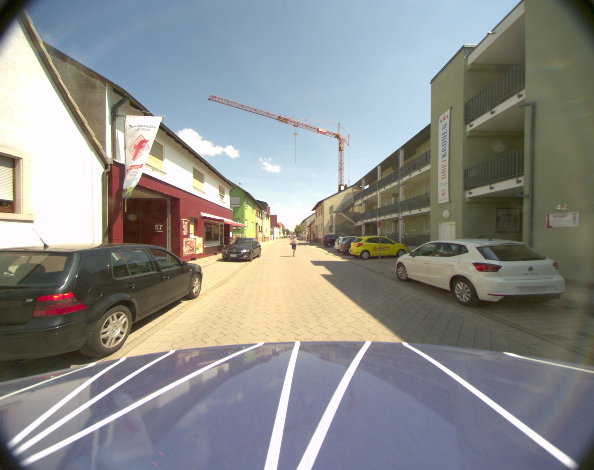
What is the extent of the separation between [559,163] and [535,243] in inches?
96.7

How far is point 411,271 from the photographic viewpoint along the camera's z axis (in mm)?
6490

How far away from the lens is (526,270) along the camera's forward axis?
13.0ft

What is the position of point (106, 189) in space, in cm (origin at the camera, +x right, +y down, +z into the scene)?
(-626, -156, 683)

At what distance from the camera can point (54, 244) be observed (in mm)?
5443

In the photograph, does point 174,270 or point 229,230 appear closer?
point 174,270

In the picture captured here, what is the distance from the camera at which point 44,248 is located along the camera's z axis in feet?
17.1

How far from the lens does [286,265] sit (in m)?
11.7

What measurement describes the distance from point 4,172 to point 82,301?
5.01 metres

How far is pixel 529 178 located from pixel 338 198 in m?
27.6

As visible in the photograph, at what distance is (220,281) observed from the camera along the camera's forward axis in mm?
7934

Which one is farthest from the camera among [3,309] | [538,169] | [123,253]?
[538,169]

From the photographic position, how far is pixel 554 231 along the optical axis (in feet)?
20.7

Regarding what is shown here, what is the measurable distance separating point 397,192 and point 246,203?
19006 mm

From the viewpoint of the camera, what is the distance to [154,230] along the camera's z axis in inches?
431

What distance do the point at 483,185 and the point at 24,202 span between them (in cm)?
1572

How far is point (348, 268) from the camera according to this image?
10.9 metres

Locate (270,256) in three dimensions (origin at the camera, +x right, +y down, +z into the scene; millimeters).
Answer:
(-2335, 1568, 17415)

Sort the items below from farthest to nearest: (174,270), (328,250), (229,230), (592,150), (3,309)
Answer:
(328,250), (229,230), (592,150), (174,270), (3,309)

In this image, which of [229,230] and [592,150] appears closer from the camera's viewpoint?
[592,150]

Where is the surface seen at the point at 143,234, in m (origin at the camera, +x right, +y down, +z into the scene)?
(-8.11, -0.13, 10.92)

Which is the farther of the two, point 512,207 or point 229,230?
point 229,230

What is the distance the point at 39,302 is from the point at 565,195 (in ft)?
37.2
